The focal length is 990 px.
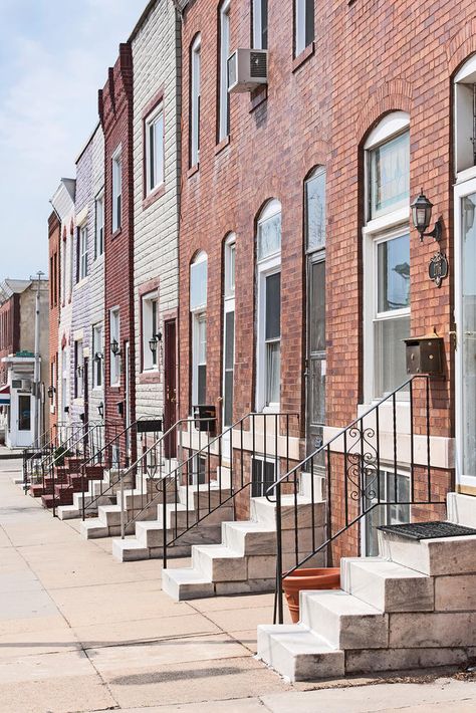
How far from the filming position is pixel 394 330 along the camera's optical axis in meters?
8.32

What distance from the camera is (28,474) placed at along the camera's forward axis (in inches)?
982

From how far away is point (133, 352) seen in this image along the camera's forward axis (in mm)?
18172

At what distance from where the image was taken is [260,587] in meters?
9.19

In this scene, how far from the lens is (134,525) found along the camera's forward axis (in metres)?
13.8

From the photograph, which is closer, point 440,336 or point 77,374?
point 440,336

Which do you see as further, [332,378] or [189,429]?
[189,429]

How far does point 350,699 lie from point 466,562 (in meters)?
1.18

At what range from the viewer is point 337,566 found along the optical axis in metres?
9.25

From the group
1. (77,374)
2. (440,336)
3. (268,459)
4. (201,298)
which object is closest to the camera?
(440,336)

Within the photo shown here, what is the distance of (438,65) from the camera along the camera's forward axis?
7.38 metres

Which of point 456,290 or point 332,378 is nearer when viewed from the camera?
point 456,290

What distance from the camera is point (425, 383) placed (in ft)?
24.5

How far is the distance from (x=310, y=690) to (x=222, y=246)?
7.86m

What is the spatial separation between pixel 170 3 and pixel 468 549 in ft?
39.0

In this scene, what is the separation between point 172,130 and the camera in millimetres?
15461

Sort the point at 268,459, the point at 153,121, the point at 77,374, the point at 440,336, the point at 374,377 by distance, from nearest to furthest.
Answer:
the point at 440,336 → the point at 374,377 → the point at 268,459 → the point at 153,121 → the point at 77,374

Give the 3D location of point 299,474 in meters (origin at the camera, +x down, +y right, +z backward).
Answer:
(1.20, 0.63, -10.09)

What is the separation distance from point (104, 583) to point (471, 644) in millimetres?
4899

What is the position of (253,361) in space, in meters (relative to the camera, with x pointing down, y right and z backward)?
(0.05, 0.18, -11.58)

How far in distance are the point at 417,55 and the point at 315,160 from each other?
7.31 ft

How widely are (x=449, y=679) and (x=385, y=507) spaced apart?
2.58 metres

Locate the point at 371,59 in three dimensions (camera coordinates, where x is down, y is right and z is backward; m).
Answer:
(-2.57, 1.15, -8.58)
